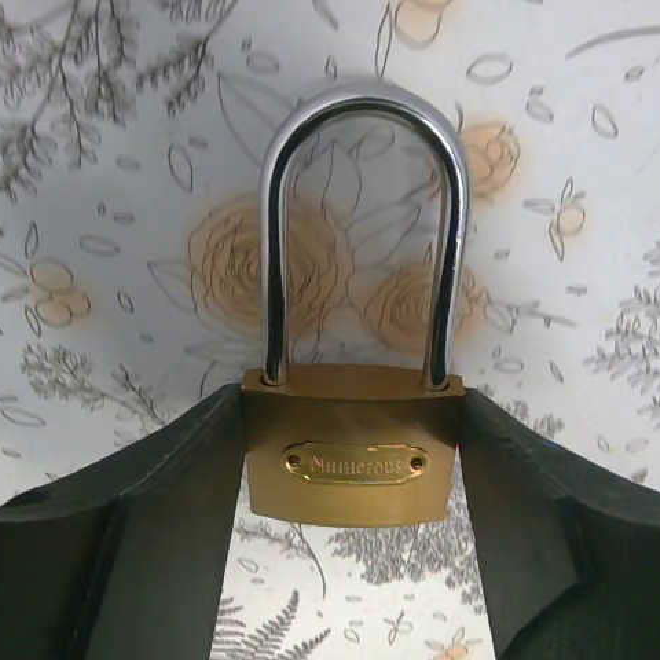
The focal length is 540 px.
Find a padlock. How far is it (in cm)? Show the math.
Location: (349, 440)
Edge pixels: (349, 526), (362, 82)
Size in the image = sqrt((362 - 349)**2 + (526 - 82)**2) = 444 px
True size ~ 11.3 cm
Distance = focal length * true size / size in the image = 540 * 11.3 / 444 = 13.7 cm
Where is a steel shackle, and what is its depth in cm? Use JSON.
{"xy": [374, 99], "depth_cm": 11.3}
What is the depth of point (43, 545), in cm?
5.3
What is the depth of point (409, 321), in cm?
14.5
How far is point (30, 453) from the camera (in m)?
0.15
